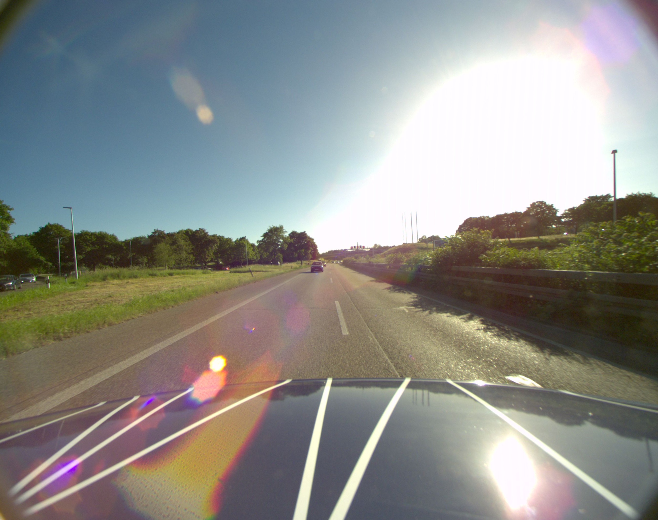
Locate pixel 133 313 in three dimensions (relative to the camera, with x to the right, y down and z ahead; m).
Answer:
(-6.31, 1.63, 7.42)

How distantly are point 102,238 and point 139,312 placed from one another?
8160 centimetres

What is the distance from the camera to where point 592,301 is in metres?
4.48

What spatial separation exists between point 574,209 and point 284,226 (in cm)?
8723

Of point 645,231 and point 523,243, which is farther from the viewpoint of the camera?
point 523,243

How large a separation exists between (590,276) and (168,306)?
1217cm

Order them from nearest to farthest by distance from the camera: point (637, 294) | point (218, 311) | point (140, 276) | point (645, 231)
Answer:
point (637, 294) < point (645, 231) < point (218, 311) < point (140, 276)

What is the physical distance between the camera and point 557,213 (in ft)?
255

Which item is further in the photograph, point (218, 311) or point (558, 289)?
point (218, 311)

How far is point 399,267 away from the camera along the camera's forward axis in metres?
17.8

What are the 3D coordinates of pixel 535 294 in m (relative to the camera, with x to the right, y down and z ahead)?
(5.02, 0.77, 5.64)

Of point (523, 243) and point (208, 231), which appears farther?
point (523, 243)

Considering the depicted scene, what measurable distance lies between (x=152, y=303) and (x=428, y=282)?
11.9 meters

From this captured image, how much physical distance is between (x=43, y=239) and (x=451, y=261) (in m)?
104

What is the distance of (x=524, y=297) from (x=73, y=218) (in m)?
40.6

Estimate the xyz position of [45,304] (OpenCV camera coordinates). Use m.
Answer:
(-12.36, 1.81, 10.01)

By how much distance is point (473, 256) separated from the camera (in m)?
9.81

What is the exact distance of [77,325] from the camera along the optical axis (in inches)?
228

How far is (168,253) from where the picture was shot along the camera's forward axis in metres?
41.7

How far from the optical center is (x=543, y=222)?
7819 cm

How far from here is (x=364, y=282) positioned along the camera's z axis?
54.7ft

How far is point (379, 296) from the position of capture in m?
10.3

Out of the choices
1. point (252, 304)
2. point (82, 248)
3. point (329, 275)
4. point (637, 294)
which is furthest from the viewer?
point (82, 248)
